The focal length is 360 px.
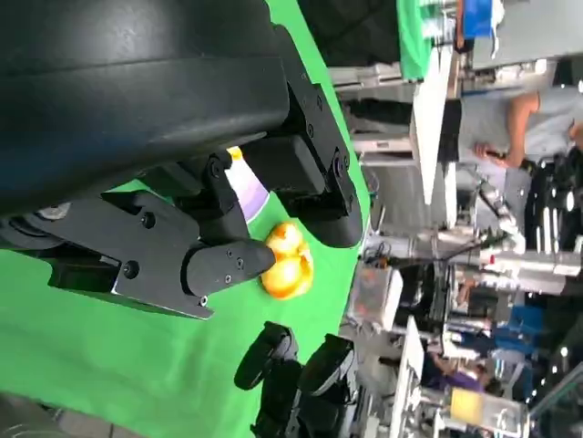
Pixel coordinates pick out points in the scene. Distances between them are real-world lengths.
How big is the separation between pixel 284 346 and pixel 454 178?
2.780m

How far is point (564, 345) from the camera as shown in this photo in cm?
406.2

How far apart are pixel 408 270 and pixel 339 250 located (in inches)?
91.61

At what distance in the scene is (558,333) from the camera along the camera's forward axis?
417.8 centimetres

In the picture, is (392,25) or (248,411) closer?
(248,411)

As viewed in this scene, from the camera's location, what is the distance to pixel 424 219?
4.077m

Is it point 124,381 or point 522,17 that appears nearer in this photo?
point 124,381

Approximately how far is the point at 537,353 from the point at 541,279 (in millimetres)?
949

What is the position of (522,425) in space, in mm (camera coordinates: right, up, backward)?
(862, -786, -1353)

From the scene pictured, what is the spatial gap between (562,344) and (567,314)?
1.169 feet

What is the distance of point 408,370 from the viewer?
58.06 inches

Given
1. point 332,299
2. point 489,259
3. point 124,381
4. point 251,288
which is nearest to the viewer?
point 124,381

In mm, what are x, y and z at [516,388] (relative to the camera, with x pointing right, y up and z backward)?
(2665, -2036, -4287)

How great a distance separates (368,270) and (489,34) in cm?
156.2

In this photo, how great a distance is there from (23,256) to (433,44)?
3.913ft

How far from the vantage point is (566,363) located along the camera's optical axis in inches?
157.43

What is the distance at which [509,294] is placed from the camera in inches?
108.64

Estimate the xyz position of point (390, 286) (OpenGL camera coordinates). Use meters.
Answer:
(0.585, -0.411, -2.240)

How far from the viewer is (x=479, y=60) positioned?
123.9 centimetres

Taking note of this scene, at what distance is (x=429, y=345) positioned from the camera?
2955 mm

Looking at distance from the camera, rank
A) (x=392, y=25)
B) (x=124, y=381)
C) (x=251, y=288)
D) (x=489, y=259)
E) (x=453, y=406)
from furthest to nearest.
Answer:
(x=489, y=259) → (x=453, y=406) → (x=392, y=25) → (x=251, y=288) → (x=124, y=381)

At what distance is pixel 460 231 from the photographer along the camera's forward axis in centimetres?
259.1

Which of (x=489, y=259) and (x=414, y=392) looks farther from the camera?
(x=489, y=259)
